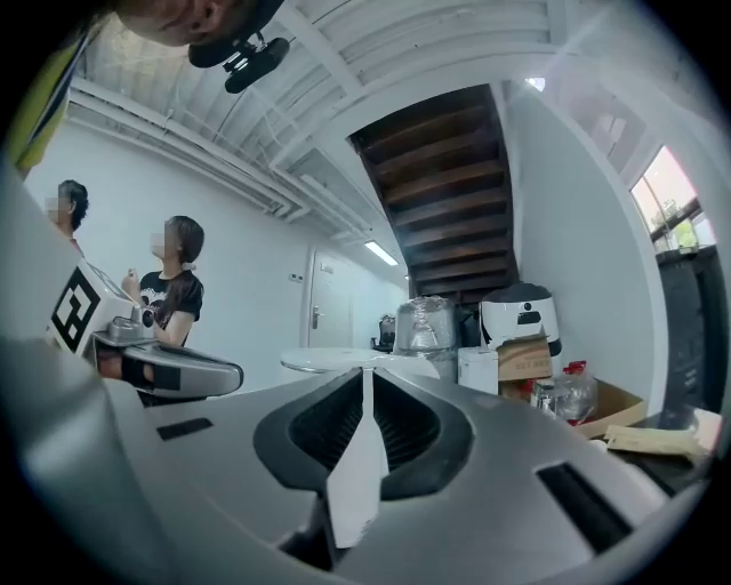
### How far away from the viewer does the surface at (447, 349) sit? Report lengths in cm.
125.4 centimetres

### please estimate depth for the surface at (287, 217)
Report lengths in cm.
218.7 centimetres

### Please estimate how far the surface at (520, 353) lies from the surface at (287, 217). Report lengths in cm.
281.1 centimetres

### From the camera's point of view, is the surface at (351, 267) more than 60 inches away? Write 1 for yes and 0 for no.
1

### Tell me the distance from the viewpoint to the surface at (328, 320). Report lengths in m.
2.826 metres

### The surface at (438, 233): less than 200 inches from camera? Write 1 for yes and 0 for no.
1

